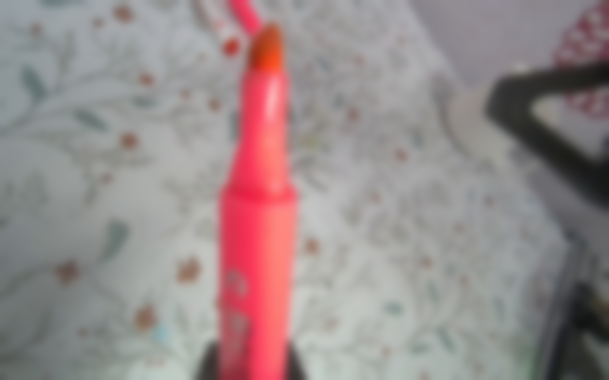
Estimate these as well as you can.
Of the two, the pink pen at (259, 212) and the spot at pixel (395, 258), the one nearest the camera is the pink pen at (259, 212).
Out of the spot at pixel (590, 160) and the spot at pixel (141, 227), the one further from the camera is the spot at pixel (141, 227).
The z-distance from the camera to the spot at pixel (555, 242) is 51.6cm.
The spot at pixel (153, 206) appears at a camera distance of 18.3cm.
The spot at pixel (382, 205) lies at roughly 31.9cm from the camera.
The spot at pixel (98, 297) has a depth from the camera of 14.8cm.
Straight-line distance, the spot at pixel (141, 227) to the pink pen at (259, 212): 15.8cm.
